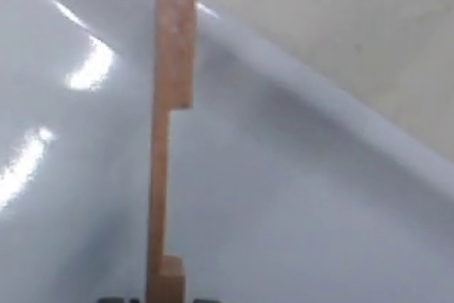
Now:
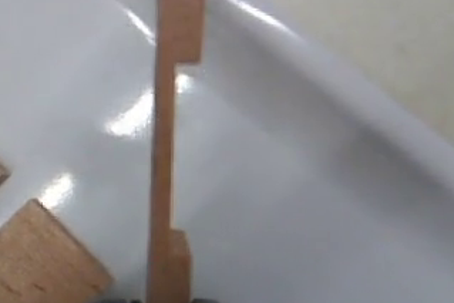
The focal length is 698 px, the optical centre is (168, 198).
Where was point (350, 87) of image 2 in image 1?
[313, 78]
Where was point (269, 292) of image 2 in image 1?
[255, 270]
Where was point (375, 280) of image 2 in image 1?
[348, 250]
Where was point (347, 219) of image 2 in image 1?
[320, 198]
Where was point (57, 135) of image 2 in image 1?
[46, 148]
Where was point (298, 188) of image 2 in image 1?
[273, 174]
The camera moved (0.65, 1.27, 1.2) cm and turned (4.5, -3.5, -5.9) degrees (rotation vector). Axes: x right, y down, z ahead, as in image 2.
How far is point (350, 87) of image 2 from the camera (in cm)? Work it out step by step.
Same point in image 1: (313, 78)
Lens distortion: small
Without the rotation = (313, 78) rotated by (-4.5, 3.5, 5.9) degrees = (365, 150)
Disparity in y = 150 - 87 = 63 px
Pixels from centre = 150 - 198 = -48 px
Depth = (focal length * move down - pixels from centre * move ahead) / disparity = (698 * 1.27 - (-48) * 1.2) / 63 = (886.46 - (-57.6)) / 63 = 944.06 / 63 = 15.0 cm
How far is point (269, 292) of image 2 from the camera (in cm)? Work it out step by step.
Same point in image 1: (255, 270)
Lens distortion: small
Without the rotation = (255, 270) rotated by (-4.5, 3.5, 5.9) degrees = (289, 338)
Disparity in y = 338 - 292 = 46 px
Pixels from centre = 338 - 198 = 140 px
Depth = (focal length * move down - pixels from centre * move ahead) / disparity = (698 * 1.27 - 140 * 1.2) / 46 = (886.46 - 168) / 46 = 718.46 / 46 = 15.6 cm
